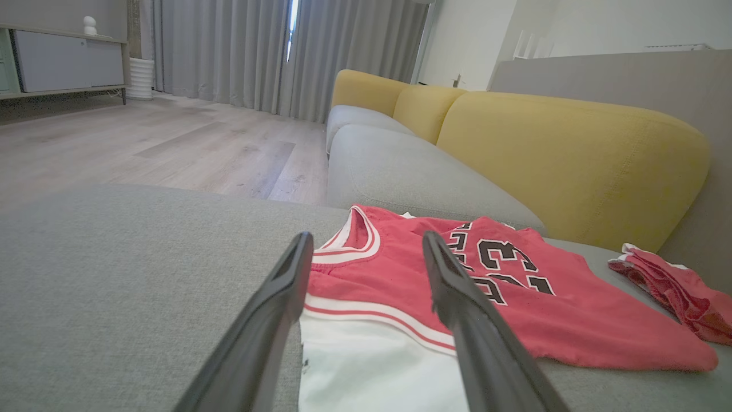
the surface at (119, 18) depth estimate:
2405 millimeters.
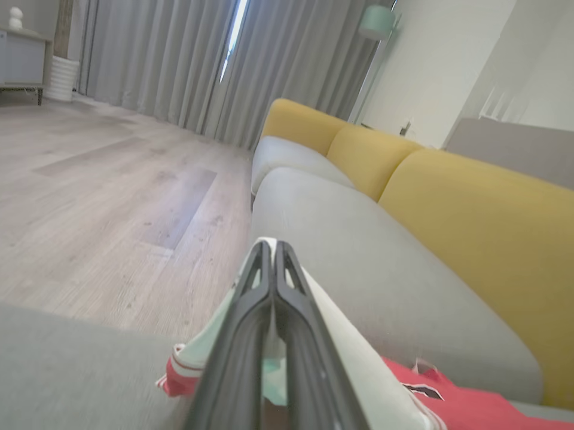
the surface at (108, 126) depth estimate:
2287 millimeters.
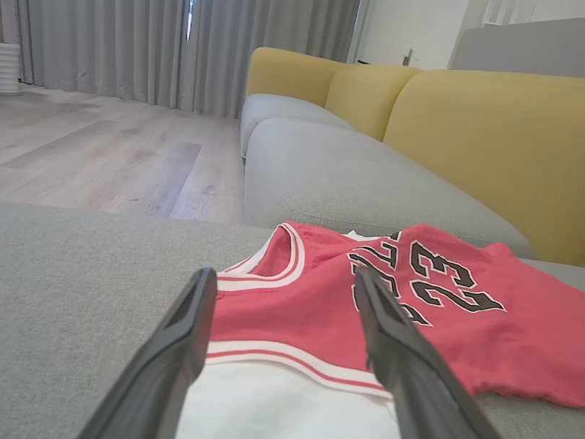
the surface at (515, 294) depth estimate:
344 millimeters.
